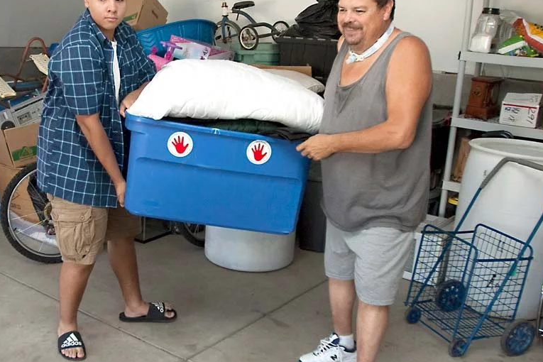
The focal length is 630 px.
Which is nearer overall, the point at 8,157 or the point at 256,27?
the point at 8,157

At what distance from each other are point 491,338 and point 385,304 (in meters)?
0.99

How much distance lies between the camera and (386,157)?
6.77ft

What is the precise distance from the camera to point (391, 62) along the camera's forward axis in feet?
6.41

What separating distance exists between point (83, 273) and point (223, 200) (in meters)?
0.68

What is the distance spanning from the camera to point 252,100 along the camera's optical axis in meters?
2.21

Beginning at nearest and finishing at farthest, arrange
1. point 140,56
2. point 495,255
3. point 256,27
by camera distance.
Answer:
point 140,56 < point 495,255 < point 256,27

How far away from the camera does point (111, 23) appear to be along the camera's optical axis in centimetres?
227

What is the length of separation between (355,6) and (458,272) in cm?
165

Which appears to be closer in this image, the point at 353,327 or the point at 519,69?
the point at 353,327

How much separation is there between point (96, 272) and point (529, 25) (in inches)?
104

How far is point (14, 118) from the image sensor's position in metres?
3.73

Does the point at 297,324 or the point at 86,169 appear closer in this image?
the point at 86,169

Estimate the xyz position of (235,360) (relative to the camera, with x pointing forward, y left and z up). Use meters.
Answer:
(2.58, 0.15, -0.73)

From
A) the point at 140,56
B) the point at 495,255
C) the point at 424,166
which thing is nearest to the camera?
the point at 424,166

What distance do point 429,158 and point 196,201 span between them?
825 millimetres

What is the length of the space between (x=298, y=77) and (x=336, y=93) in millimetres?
1290

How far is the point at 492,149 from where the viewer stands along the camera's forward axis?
9.74ft

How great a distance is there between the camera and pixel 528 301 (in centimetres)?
302

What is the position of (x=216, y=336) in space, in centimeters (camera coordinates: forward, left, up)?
(276, 24, -68)

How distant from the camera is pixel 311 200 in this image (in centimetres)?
372

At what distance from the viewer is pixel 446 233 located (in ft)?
9.44

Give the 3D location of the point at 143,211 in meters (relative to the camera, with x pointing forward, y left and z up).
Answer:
(2.25, 0.45, -0.11)
